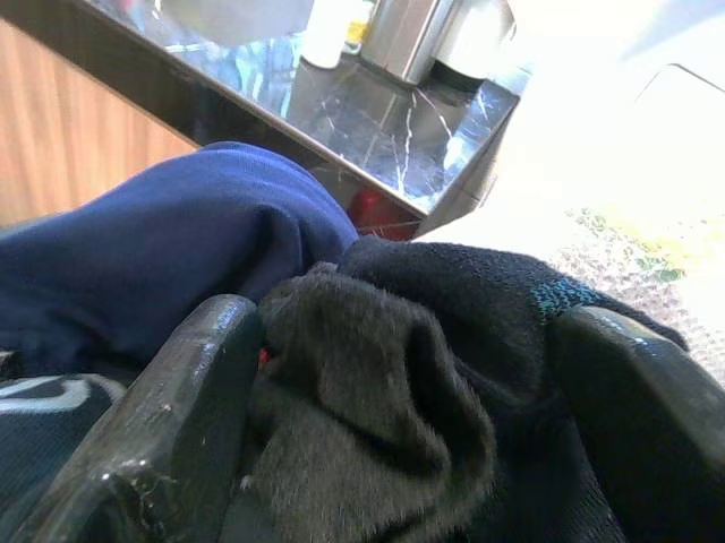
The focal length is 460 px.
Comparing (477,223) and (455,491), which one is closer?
(455,491)

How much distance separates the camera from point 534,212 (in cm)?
28.7

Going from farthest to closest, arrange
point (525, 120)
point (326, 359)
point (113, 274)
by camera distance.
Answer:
point (525, 120) > point (113, 274) > point (326, 359)

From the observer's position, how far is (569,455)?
0.300ft

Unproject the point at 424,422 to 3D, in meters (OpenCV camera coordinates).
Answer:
(0.011, 0.028, 0.087)

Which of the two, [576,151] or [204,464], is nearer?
[204,464]

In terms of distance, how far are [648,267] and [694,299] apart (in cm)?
3.5

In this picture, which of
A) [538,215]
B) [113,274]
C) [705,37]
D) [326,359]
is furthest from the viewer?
[538,215]

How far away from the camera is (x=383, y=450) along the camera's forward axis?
85mm

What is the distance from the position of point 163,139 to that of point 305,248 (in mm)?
514

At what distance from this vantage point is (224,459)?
7.2cm

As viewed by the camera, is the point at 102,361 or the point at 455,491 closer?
the point at 455,491

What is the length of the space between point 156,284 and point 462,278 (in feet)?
0.275

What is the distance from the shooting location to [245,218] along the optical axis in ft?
0.406

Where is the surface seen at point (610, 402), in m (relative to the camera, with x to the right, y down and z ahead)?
(0.042, 0.022, 0.078)

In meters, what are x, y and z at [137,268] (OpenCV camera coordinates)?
(-0.062, -0.002, 0.125)

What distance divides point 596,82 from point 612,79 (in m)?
0.010

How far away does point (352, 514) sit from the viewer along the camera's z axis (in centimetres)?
7.9

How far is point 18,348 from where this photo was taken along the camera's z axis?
0.126 metres

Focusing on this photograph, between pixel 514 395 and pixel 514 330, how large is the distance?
0.013m

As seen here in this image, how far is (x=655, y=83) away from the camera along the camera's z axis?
0.789 ft

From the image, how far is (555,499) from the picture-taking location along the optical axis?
0.296 feet

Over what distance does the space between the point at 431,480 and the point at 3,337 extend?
0.393 feet
